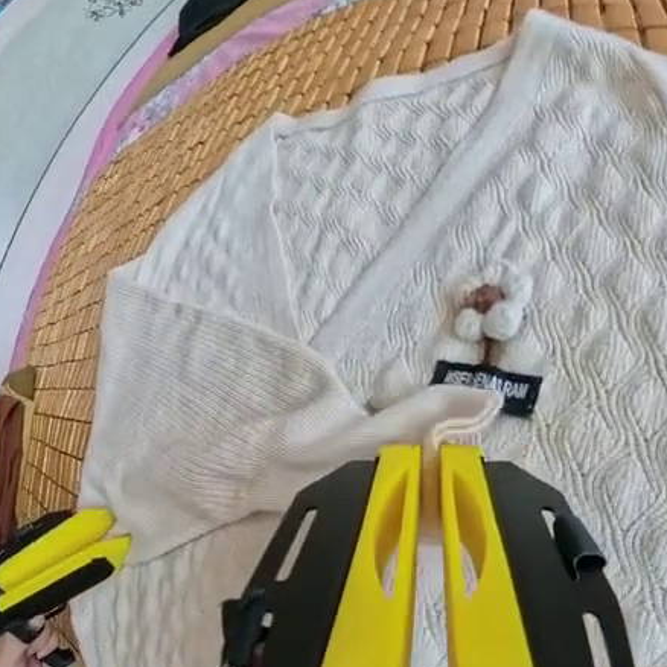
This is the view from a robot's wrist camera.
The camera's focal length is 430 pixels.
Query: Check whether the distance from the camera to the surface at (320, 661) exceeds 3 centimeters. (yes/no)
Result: Yes.
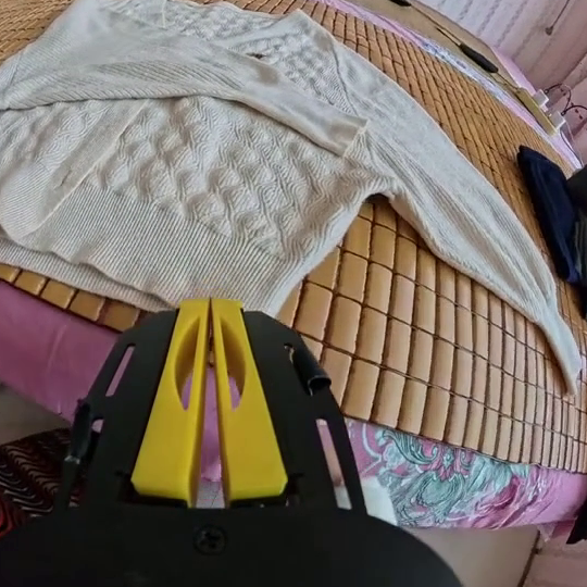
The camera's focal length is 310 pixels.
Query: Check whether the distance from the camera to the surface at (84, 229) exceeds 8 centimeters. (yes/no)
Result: Yes.
